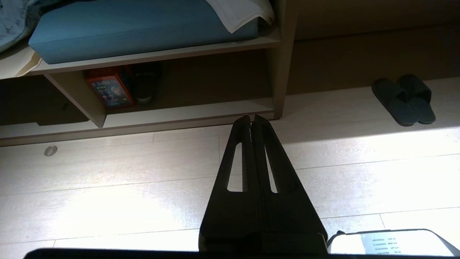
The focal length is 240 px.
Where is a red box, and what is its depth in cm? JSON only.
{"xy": [110, 88], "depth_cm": 100.9}
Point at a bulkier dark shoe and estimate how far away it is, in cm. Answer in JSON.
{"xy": [145, 85], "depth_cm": 109.1}
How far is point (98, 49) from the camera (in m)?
0.74
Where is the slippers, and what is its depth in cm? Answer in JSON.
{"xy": [404, 98], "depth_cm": 105.2}
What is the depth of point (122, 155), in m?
1.07
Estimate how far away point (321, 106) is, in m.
1.10
